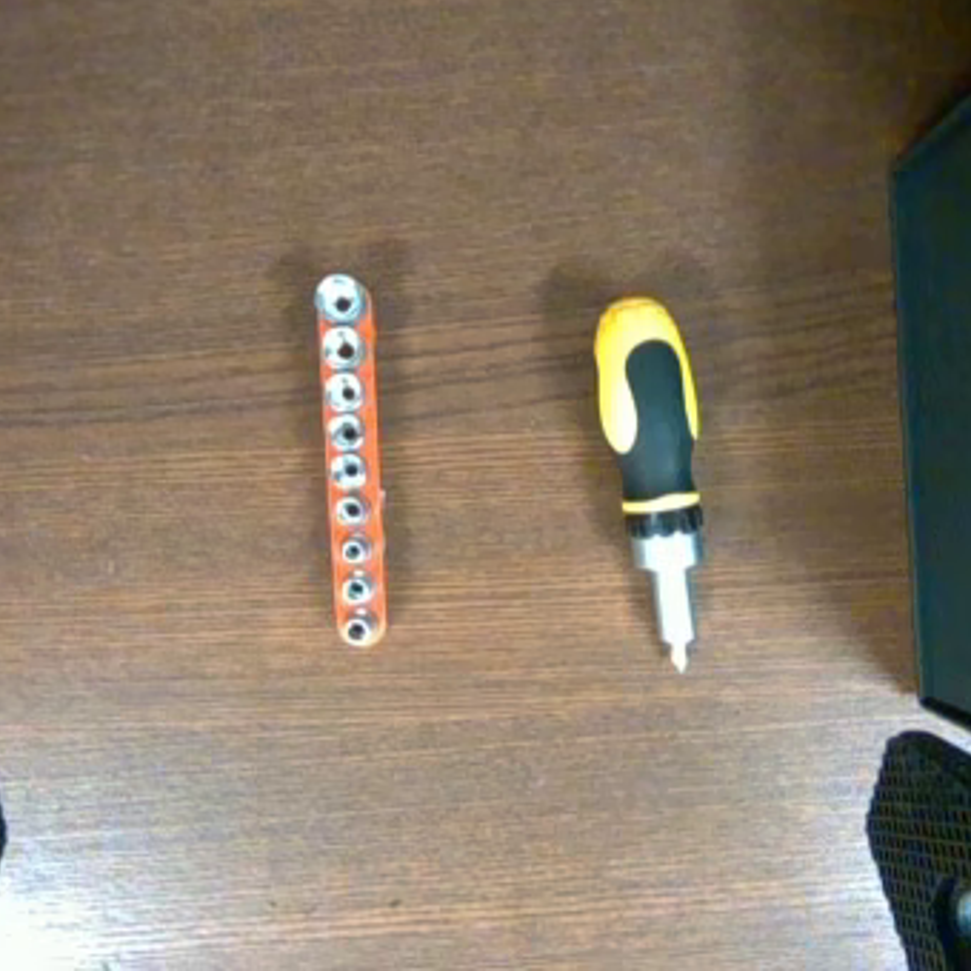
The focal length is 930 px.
Prompt: Left or right: which lateral move takes the gripper away from the screwdriver @ 649,458?
Response: left

Prompt: Would 0.09 m of travel straight ahead put the fingertips further forward than the orange bit holder @ 349,458? Return a boolean.
Response: false

Prompt: To end up at the orange bit holder @ 349,458, should the screwdriver @ 649,458 be nudged left or right?
Response: left

